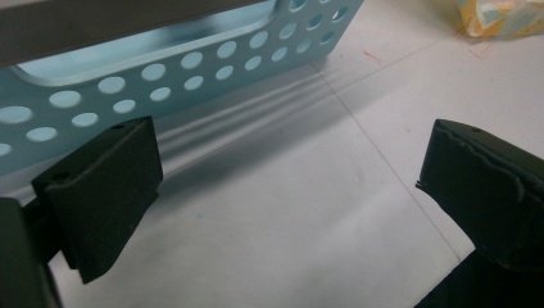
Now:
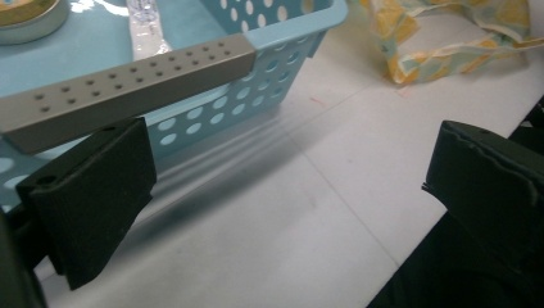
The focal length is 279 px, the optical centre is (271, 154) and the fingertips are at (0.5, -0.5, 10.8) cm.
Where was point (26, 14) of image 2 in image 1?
out of view
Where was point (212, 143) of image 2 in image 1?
[245, 95]
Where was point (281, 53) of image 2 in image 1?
out of view
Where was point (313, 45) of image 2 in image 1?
out of view
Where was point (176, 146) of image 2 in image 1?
[203, 94]
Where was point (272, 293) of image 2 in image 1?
[304, 275]
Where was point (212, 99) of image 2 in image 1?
[249, 31]
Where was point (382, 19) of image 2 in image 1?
out of view
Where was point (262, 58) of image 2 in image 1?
out of view
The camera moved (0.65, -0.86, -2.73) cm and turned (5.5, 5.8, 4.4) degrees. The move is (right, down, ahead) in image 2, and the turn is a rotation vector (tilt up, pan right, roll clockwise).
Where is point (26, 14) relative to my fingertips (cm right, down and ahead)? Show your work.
In image 1: out of view, so can't triangulate
Estimated depth ≈ 16.4 cm
Right of the camera = (x − centre x) × depth ÷ focal length = (26 − 271) × 16.4 ÷ 279 = -14.4 cm
Down from the camera = (y − centre y) × depth ÷ focal length = (14 − 154) × 16.4 ÷ 279 = -8.2 cm
Offset = (right, down, depth) − fingertips = (-14.4, -8.2, 16.4) − (0.5, -0.5, 10.8) = (-14.9, -7.7, 5.6) cm
Between the fingers? no
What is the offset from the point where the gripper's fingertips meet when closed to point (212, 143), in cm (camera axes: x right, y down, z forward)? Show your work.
In image 1: (245, 95)
Lens distortion: small
With the camera's turn undone = (245, 95) rotated by (-5.5, -5.8, -4.4) degrees = (213, 125)
Shift in y = 125 − 143 = -18 px
Pixels from centre = 125 − 154 = -29 px
Depth = (focal length × move down − pixels from centre × move ahead) ÷ shift = (279 × (-0.86) − (-29) × (-2.73)) ÷ (-18) = (-239.94 − 79.17) ÷ (-18) = -319.11 ÷ (-18) = 17.7 cm
Right of the camera = (x − centre x) × depth ÷ focal length = (212 − 271) × 17.7 ÷ 279 = -3.7 cm
Down from the camera = (y − centre y) × depth ÷ focal length = (143 − 154) × 17.7 ÷ 279 = -0.7 cm
Offset = (right, down, depth) − fingertips = (-3.7, -0.7, 17.7) − (0.5, -0.5, 10.8) = (-4.2, -0.2, 6.9) cm
Between the fingers? no
